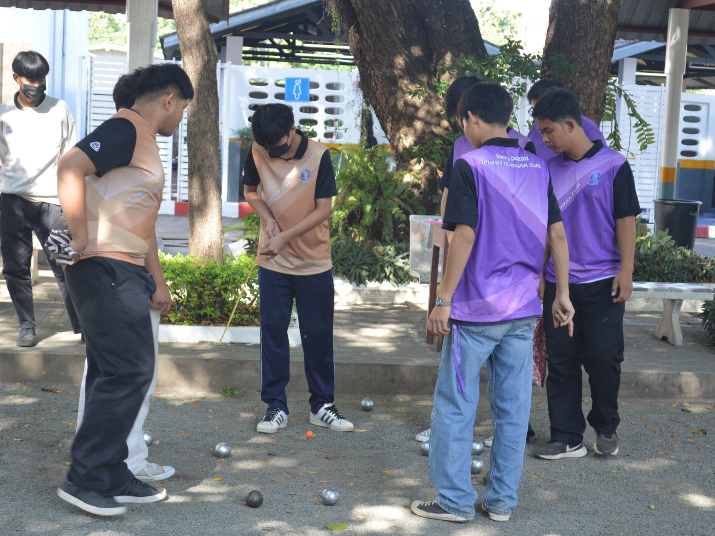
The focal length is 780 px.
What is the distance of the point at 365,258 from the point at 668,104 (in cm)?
588

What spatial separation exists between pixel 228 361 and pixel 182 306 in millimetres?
896

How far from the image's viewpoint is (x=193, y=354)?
5.64m

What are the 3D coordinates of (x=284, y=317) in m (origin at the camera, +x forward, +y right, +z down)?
(4.74, -0.45, 0.30)

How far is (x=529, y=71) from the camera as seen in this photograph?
8108 millimetres

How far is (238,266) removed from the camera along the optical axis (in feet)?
21.1

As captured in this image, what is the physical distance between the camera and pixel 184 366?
549 centimetres

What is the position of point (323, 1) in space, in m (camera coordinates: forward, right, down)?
(13.65, -0.61, -4.69)

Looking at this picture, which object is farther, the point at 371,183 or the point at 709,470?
the point at 371,183

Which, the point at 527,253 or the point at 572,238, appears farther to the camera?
the point at 572,238

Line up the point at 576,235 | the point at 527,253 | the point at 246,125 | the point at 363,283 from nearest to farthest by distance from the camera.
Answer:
the point at 527,253, the point at 576,235, the point at 363,283, the point at 246,125

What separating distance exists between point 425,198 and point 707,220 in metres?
11.2

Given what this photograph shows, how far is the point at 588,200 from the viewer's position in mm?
4270

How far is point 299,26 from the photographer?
749 inches

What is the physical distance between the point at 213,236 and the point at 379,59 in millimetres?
3202

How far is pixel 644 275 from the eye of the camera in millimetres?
8617

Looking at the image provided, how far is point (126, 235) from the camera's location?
3398mm

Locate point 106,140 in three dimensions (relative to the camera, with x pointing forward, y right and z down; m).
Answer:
(3.26, -1.06, -0.54)

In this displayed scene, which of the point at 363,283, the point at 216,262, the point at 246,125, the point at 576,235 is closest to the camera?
the point at 576,235

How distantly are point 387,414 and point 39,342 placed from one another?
268cm

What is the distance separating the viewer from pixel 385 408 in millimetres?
5350

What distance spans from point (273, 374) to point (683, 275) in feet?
18.4

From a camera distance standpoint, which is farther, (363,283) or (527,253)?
(363,283)
